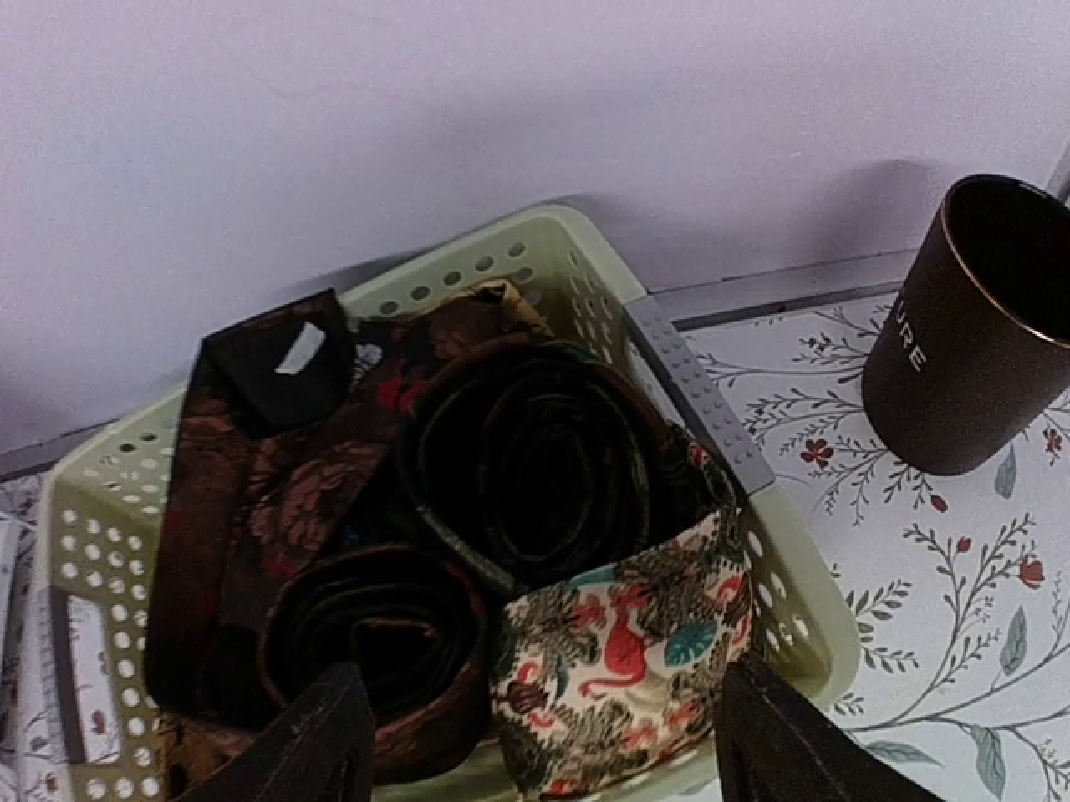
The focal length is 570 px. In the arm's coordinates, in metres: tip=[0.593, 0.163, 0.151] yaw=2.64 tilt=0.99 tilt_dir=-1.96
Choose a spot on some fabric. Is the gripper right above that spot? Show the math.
Fabric: pixel (611, 659)
Going straight down, the gripper lands at: (580, 693)
Gap right in the picture ≈ 0.009 m
Gap up in the picture ≈ 0.008 m
Picture right, in the arm's axes = (cos(yaw), sin(yaw)) = (cos(2.64), sin(2.64)) = (-0.877, 0.481)
Picture up, in the arm's axes = (-sin(yaw), cos(yaw)) = (-0.481, -0.877)
Move = gap right × picture right + gap up × picture up = 0.009 × (-0.877, 0.481) + 0.008 × (-0.481, -0.877) = (-0.012, -0.003) m
Target = tip + move = (0.593, 0.163) + (-0.012, -0.003) = (0.581, 0.160) m
Length of the move = √((-0.012)² + (-0.003)²) = 0.012 m
Lined up (within 0.02 m)? 0.012 < 0.02, so yes
